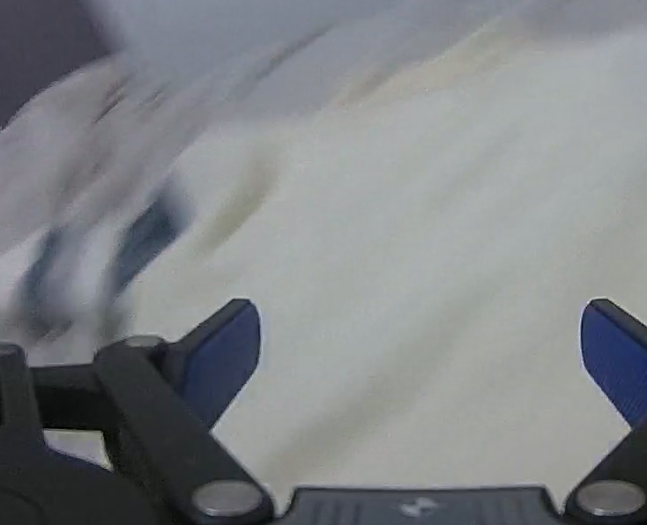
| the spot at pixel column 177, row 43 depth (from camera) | 141.6 cm |
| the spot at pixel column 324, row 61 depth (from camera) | 75.9 cm |
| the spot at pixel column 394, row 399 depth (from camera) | 35.3 cm |
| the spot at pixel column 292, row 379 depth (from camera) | 40.0 cm |
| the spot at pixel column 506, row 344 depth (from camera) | 34.5 cm |
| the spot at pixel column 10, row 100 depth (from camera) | 175.5 cm |
